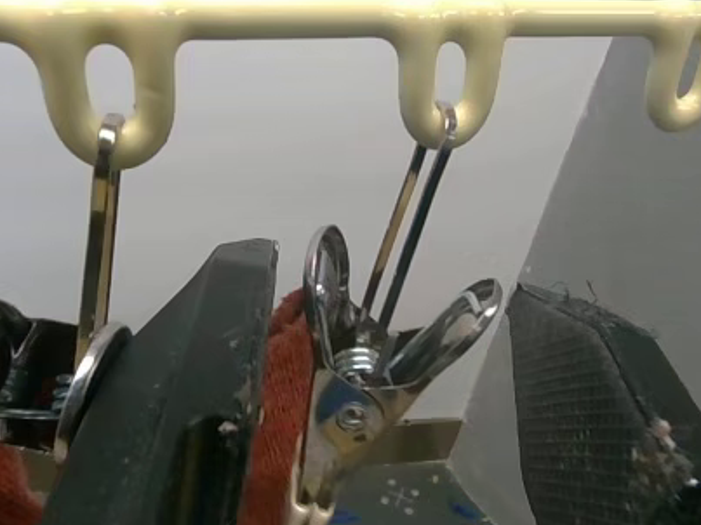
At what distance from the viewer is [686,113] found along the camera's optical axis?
0.438ft

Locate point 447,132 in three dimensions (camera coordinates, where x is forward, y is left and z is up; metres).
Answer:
(0.112, -0.016, 0.021)

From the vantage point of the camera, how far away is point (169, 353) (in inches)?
2.89

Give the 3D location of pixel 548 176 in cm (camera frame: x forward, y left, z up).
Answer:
(82.6, -23.9, 10.4)

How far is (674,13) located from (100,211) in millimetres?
97

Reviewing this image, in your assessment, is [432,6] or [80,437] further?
[432,6]

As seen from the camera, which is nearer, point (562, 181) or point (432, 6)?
point (432, 6)

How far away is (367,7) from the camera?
3.82 inches

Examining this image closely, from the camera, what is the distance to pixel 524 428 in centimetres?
9.2

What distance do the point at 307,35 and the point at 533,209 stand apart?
2.575ft

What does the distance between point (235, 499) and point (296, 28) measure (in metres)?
0.062

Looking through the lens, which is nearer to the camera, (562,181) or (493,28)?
(493,28)

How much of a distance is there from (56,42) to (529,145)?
29.75 inches

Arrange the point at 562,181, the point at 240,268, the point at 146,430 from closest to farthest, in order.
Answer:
the point at 146,430
the point at 240,268
the point at 562,181

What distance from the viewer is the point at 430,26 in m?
0.099

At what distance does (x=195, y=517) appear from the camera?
0.218 ft

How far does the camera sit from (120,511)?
0.056 meters

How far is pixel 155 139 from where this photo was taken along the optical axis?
0.309 feet

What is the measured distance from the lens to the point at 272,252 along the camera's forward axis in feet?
0.313

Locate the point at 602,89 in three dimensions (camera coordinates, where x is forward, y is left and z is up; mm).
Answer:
(770, -285, 196)

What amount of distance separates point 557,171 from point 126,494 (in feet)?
2.705

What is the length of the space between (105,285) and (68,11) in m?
0.038

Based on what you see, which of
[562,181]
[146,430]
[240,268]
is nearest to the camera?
[146,430]
